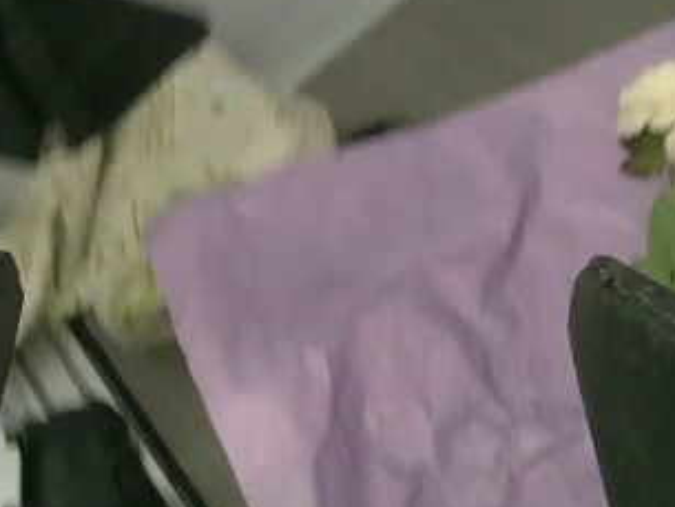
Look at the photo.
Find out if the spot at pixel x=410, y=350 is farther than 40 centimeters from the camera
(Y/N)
Y
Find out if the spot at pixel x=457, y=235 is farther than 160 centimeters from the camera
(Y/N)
N
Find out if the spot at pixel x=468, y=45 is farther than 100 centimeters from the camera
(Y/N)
N
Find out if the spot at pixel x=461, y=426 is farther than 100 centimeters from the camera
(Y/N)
N
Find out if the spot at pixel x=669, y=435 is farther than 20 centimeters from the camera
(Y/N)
N
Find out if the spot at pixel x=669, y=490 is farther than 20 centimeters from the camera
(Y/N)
N
